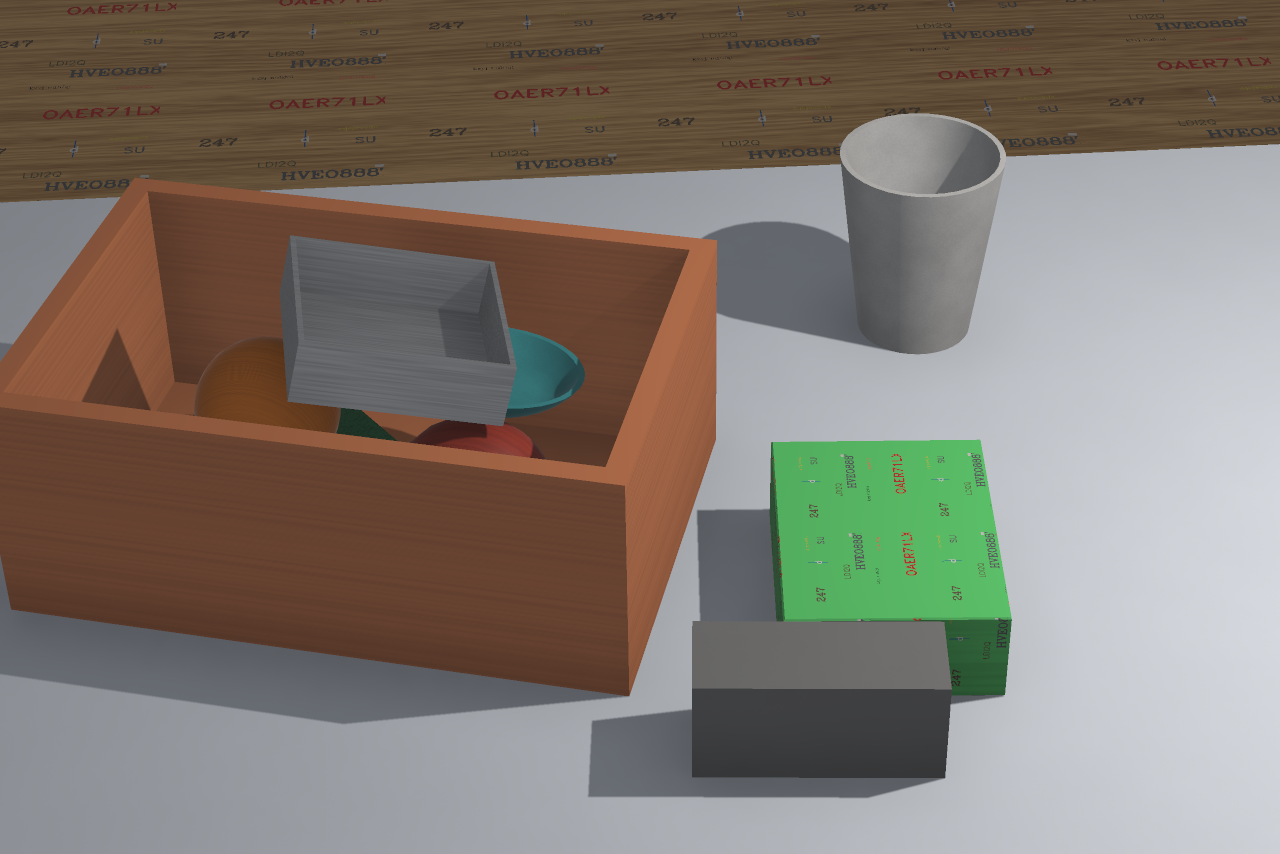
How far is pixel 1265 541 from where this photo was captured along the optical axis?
1.28 m

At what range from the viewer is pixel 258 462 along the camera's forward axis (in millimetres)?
1167

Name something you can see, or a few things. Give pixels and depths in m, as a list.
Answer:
- cup [918,234]: 1.361 m
- block [820,699]: 1.129 m

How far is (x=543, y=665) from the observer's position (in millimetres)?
1201

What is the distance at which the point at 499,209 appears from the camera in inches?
60.71

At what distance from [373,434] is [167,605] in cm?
13.9

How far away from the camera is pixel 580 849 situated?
1.12 metres

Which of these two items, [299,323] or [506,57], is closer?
[299,323]

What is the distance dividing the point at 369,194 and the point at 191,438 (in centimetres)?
41.6

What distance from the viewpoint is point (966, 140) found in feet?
4.62

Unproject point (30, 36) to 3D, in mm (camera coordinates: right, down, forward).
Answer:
(-826, -529, 3596)

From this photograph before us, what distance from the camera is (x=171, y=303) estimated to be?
1370 mm

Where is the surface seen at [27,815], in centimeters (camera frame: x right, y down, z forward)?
(-26.4, 16.7, 114.4)

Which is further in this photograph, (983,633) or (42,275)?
(42,275)

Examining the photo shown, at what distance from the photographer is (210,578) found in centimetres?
121.5

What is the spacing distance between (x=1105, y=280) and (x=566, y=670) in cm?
44.3

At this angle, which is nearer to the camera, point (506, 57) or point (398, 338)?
point (398, 338)

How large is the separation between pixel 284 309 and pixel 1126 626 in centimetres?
42.1
